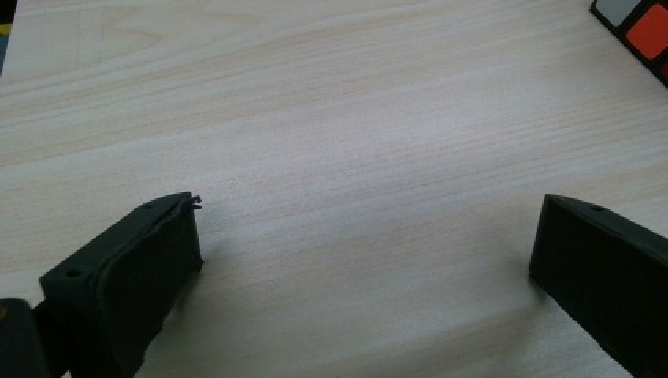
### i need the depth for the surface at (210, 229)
101 mm

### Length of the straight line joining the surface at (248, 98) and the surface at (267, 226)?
50 mm

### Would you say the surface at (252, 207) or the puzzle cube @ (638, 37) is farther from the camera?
the puzzle cube @ (638, 37)

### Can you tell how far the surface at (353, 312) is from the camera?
91 mm

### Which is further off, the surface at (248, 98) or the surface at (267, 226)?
the surface at (248, 98)

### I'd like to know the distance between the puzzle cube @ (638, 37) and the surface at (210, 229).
170 mm

